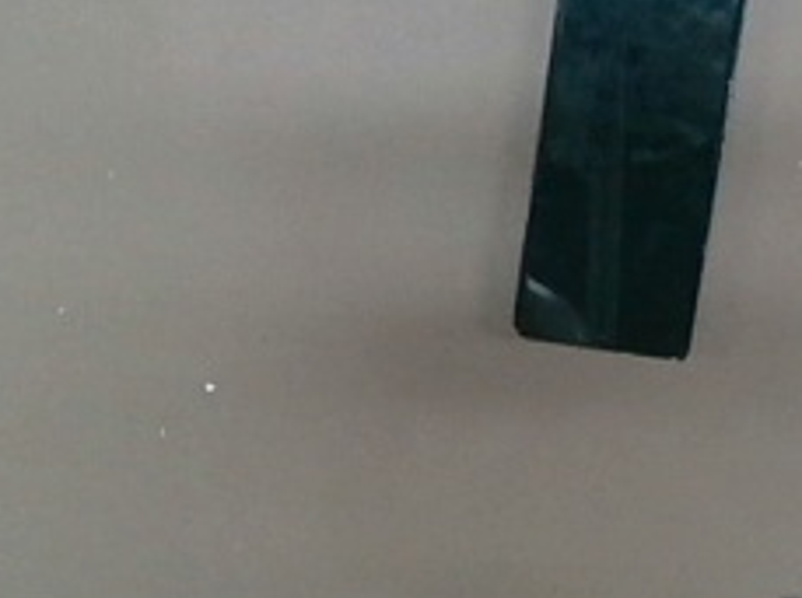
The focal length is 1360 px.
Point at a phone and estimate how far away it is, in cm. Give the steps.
Location: (635, 155)
Edge pixels: (536, 141), (720, 167)
Apparent size = sqrt((720 - 536)^2 + (167 - 141)^2) = 186 px
Actual size ≈ 7.3 cm
Distance = focal length * actual size / apparent size = 1360 * 7.3 / 186 = 53.4 cm
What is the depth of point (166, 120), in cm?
54.5
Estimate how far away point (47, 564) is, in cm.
58.4
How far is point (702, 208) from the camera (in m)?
0.535
